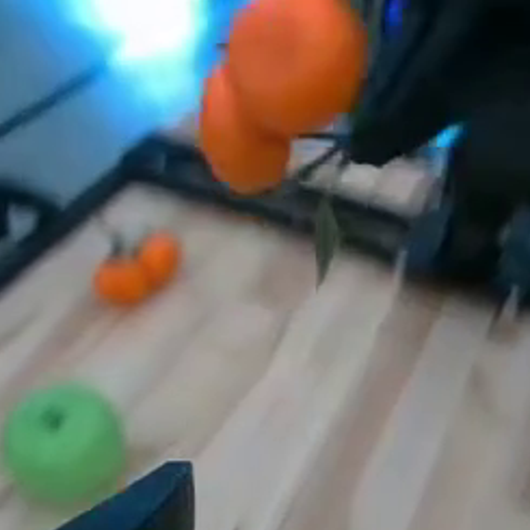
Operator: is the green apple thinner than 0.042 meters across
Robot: No.
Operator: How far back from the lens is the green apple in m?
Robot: Close to 0.438 meters.
